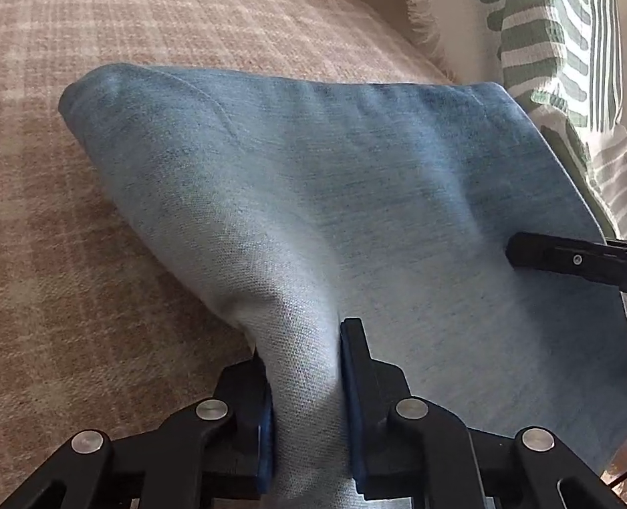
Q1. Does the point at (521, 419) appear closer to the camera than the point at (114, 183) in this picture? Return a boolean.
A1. false

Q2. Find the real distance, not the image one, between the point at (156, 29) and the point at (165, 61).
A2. Just about 4.5 centimeters.

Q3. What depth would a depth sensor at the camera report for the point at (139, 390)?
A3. I'd estimate 12.7 centimeters.

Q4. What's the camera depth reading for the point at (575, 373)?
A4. That's 17.6 centimeters.

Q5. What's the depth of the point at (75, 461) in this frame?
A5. That's 6.2 centimeters.

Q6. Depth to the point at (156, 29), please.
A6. Roughly 25.0 centimeters.

